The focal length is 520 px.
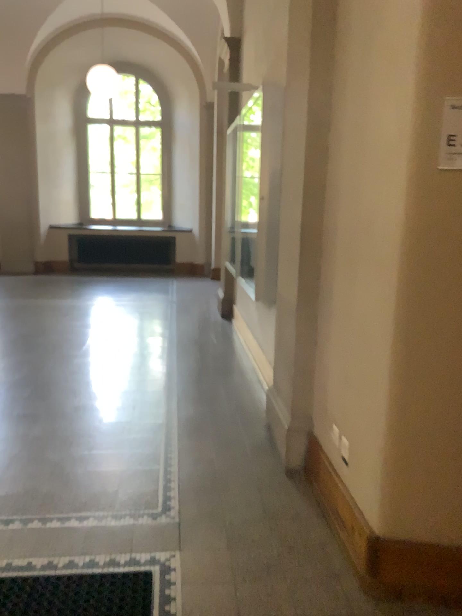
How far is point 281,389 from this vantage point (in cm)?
292

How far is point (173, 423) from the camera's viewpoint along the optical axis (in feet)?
10.8

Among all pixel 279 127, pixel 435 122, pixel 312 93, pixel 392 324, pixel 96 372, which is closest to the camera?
pixel 435 122

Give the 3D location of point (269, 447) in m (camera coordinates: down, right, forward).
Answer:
(0.86, 0.23, 3.04)

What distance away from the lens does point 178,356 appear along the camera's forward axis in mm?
4703

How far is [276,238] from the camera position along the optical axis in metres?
3.27

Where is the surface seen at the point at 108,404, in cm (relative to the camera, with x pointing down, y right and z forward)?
(71, -84, 357)

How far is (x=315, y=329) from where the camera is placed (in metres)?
2.68

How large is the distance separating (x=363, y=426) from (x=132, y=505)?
114 cm

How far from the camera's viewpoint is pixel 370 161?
1965mm

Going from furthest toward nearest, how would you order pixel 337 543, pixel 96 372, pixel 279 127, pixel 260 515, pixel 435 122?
pixel 96 372 → pixel 279 127 → pixel 260 515 → pixel 337 543 → pixel 435 122

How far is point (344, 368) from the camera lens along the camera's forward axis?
2289 millimetres

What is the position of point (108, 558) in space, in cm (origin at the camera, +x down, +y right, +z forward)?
(103, -49, 206)

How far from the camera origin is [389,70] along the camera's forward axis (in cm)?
179

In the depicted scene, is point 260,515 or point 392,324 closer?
point 392,324

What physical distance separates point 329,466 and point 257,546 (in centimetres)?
50

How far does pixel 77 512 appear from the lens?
7.71ft

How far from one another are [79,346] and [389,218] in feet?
12.4

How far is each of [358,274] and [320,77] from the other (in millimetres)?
1033

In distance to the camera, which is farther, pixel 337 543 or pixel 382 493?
pixel 337 543

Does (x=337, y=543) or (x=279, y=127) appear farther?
(x=279, y=127)

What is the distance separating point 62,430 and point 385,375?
6.97 feet

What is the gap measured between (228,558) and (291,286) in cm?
133
